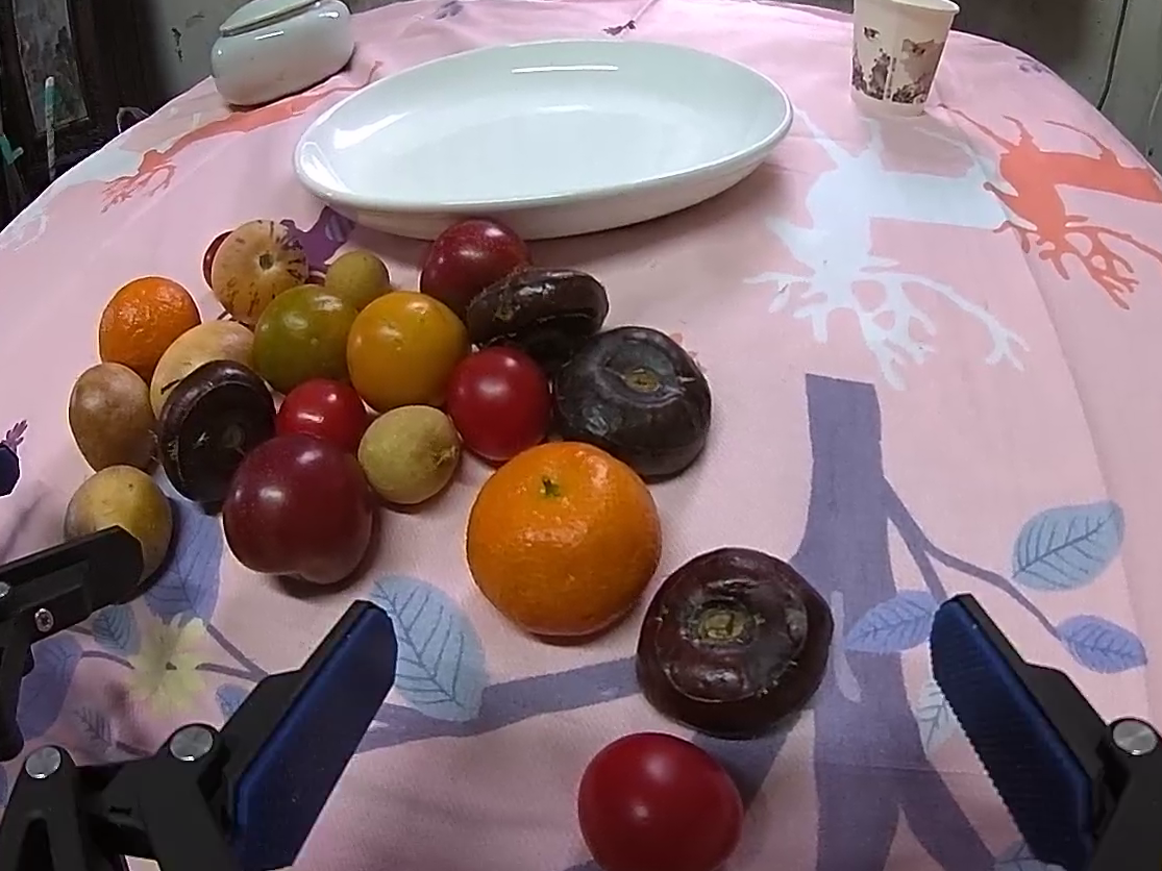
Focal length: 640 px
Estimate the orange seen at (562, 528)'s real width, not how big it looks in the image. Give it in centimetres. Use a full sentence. From the image, the width of the orange seen at (562, 528) is estimated at 4.2 cm.
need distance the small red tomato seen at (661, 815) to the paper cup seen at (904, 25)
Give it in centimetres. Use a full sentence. A straight line from the small red tomato seen at (661, 815) to the paper cup seen at (904, 25) would be 41.2 cm long.
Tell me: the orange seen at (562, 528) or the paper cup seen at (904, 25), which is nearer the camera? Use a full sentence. In this photo, of the orange seen at (562, 528) and the paper cup seen at (904, 25), the one closer to the camera is the orange.
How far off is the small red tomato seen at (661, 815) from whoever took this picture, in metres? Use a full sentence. From the viewpoint of this photo, the small red tomato seen at (661, 815) is 0.096 m away.
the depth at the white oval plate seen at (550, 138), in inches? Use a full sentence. Along the camera's viewing axis, the white oval plate seen at (550, 138) is 12.6 in out.
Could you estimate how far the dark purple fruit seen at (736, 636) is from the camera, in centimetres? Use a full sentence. Along the camera's viewing axis, the dark purple fruit seen at (736, 636) is 12.7 cm out.
